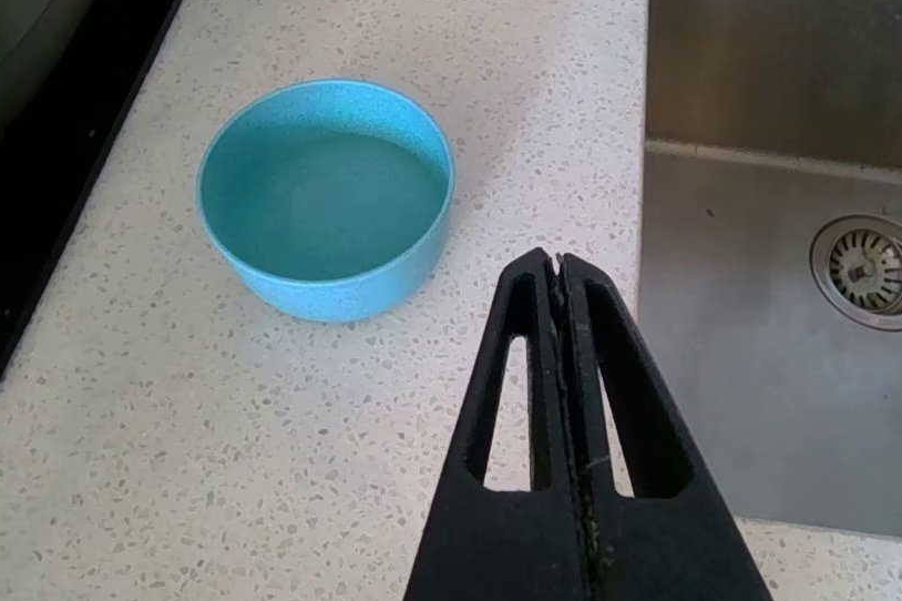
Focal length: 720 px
<question>Let's figure out how wide the teal bowl is.</question>
<answer>123 mm</answer>
